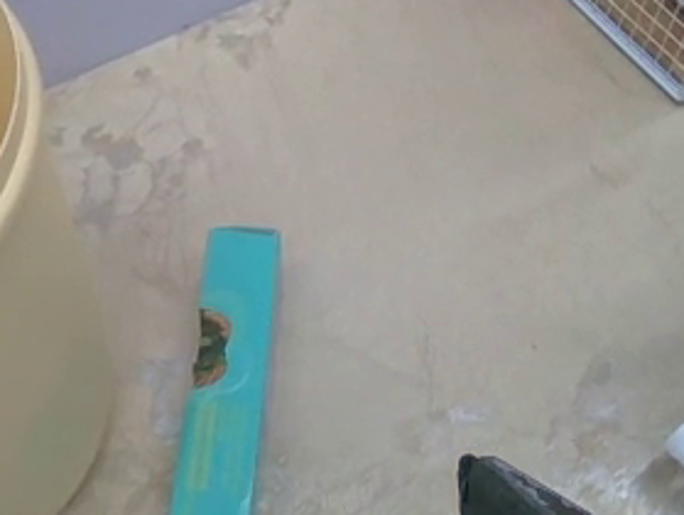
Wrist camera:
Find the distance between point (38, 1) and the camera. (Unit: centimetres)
62.0 centimetres
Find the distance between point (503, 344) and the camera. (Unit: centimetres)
55.6 centimetres
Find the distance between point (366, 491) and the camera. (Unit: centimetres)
50.4 centimetres
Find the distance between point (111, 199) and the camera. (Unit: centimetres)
61.4 centimetres
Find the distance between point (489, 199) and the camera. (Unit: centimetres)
61.5 centimetres
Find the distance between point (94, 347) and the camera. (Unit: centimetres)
46.1 centimetres
